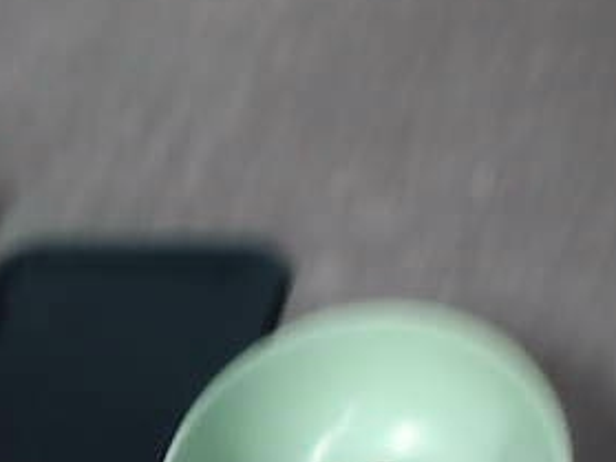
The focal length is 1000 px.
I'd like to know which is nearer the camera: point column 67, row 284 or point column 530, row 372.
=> point column 530, row 372
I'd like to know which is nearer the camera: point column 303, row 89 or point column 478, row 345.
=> point column 478, row 345
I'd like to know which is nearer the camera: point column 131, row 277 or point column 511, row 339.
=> point column 511, row 339
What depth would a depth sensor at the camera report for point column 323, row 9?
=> 60.9 cm
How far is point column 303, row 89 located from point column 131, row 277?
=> 15.0 cm
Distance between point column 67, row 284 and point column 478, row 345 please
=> 23.1 cm
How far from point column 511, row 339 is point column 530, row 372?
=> 1.9 cm
